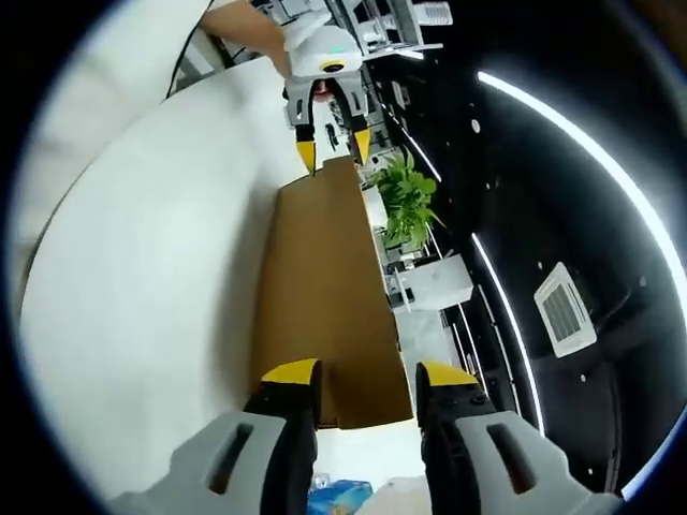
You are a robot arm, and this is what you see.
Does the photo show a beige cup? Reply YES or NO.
NO
Looking at this photo, is the point at x=338, y=245 or the point at x=366, y=358 farther from where the picture was taken?
The point at x=338, y=245
Do you see a potted plant anywhere? Reply YES or NO.
YES
